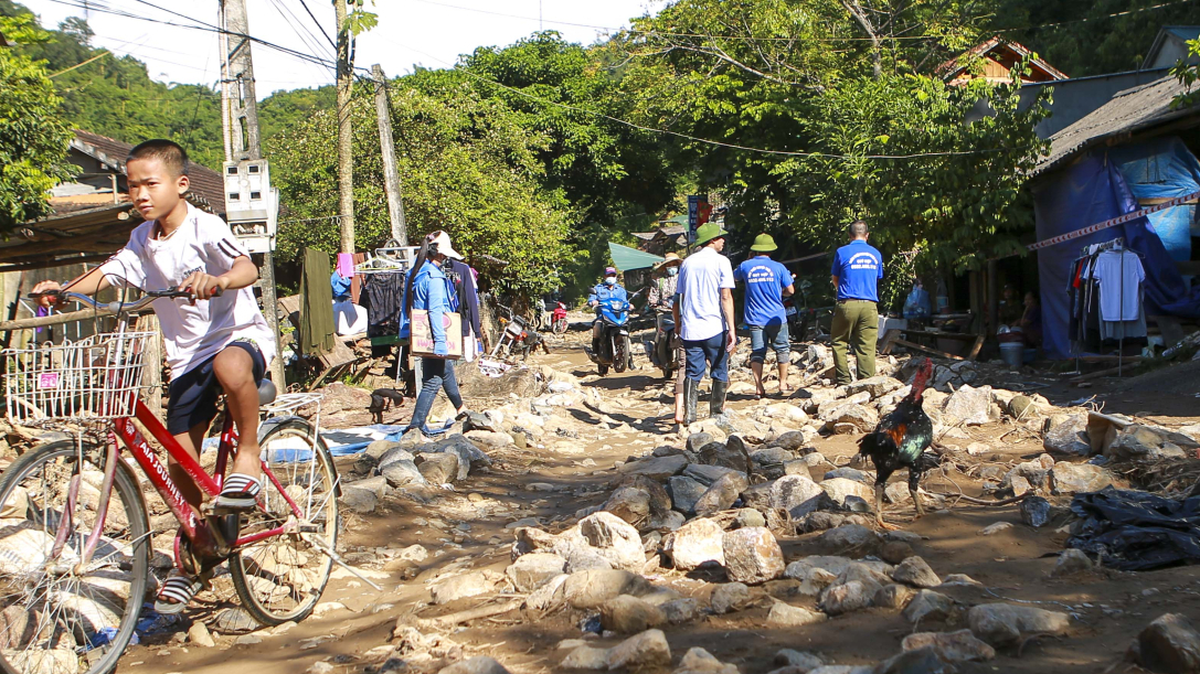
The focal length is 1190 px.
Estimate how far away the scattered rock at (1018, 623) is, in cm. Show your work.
Edge pixels: (966, 619), (1070, 631)
Real size ≈ 30.9 cm
Apparent size = √((1070 - 966)² + (631 - 619)²) = 105 px
Distance from the camera = focal length × real size / apparent size = 1190 × 30.9 / 105 = 350.2 cm
